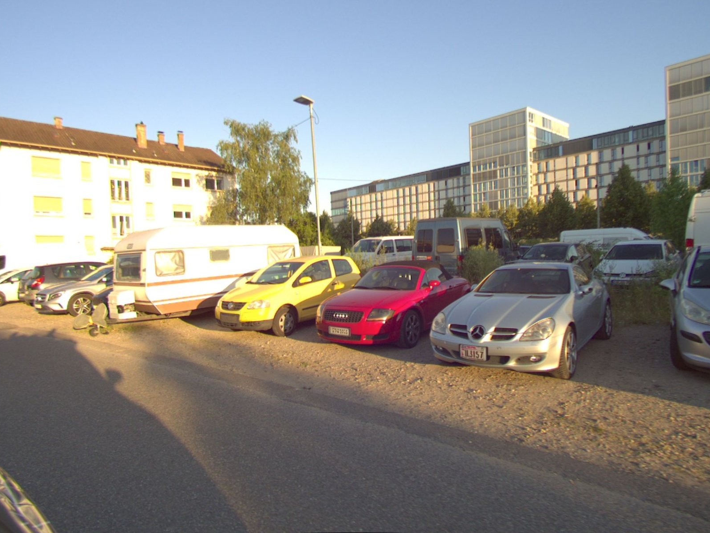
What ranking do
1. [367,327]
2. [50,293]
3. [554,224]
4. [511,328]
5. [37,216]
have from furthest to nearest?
1. [554,224]
2. [37,216]
3. [50,293]
4. [367,327]
5. [511,328]

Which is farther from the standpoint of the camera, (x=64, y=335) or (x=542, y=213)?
(x=542, y=213)

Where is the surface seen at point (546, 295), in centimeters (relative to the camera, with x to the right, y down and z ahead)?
(257, 37, 593)

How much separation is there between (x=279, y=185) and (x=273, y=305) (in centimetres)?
2347

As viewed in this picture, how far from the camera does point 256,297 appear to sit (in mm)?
8562

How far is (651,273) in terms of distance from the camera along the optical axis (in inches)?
422

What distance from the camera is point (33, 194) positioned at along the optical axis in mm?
31721

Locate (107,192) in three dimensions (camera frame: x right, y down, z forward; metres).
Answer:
(-19.41, -5.64, 34.80)

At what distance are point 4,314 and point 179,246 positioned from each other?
9.64 metres

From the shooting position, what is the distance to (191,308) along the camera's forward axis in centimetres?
1076

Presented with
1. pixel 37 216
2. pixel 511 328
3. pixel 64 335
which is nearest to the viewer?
pixel 511 328

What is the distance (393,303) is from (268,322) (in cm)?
275

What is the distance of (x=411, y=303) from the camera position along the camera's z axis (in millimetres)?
7253

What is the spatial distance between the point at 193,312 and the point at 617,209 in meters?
65.3

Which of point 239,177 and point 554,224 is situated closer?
point 239,177

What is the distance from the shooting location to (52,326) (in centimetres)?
1211

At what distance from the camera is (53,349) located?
856cm

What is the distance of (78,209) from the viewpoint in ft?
110

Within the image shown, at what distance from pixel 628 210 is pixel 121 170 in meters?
61.7

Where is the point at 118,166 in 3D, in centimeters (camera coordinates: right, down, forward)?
(-1897, -774, 3552)

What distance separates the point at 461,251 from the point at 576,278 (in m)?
6.77

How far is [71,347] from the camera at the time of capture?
876cm

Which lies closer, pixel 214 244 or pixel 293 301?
pixel 293 301
